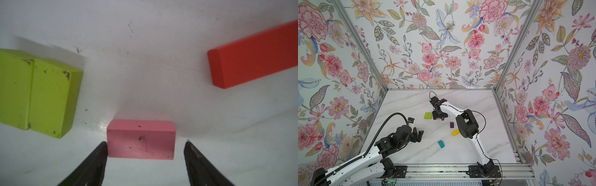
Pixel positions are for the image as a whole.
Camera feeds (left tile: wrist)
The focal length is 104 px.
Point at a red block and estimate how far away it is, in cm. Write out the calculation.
Position in the image: (254, 56)
Edges: (250, 35), (263, 76)
Apparent size = √((263 − 250)² + (76 − 35)²) = 43 px
Physical size ≈ 3.1 cm
Distance from the camera = focal length × physical size ÷ apparent size = 104 × 3.1 ÷ 43 = 7.5 cm
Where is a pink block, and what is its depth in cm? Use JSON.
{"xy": [140, 139], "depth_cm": 8.8}
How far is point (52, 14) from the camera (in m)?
0.086
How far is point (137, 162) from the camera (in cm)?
11.4
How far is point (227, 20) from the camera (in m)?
0.083
